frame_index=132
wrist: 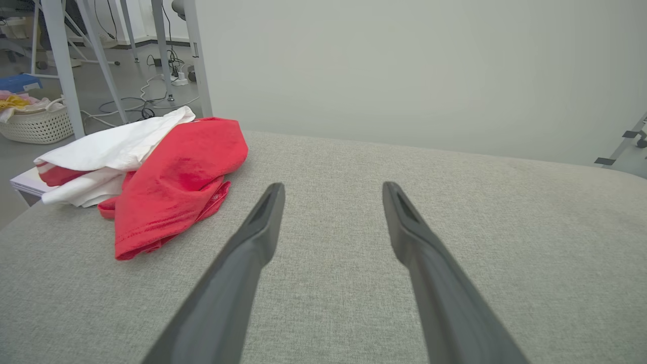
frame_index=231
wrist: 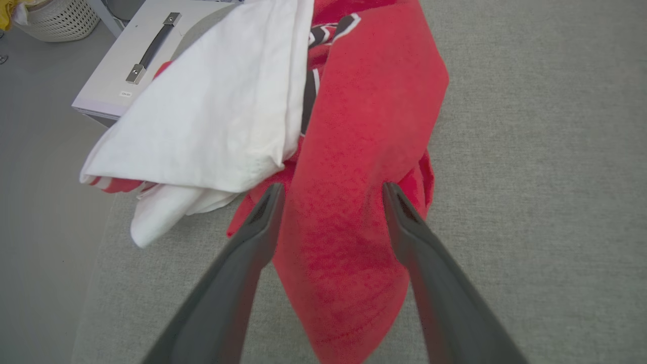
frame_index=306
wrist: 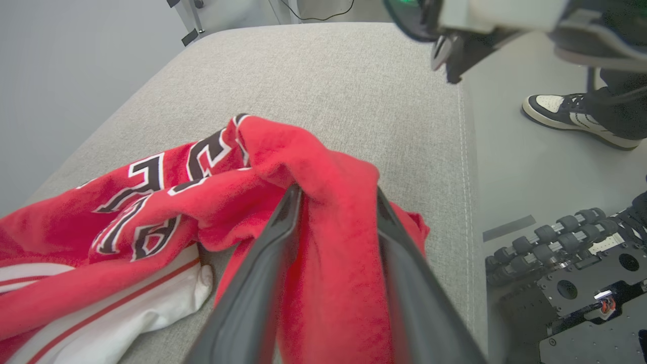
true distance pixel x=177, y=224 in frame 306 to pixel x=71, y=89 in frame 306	52.4 centimeters.
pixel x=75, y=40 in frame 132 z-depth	180.9 centimeters.
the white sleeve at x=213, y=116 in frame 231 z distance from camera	12.3 centimeters.
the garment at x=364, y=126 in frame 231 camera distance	9.7 centimeters.
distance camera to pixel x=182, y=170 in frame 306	17.9 centimeters.
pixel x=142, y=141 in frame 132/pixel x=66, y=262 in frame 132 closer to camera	Pixel x=66, y=262 in frame 132.
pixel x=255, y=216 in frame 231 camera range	8.6 centimeters.
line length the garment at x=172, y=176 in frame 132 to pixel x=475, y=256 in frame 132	31.4 centimeters.
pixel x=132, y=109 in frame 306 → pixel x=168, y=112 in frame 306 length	7.0 centimeters.
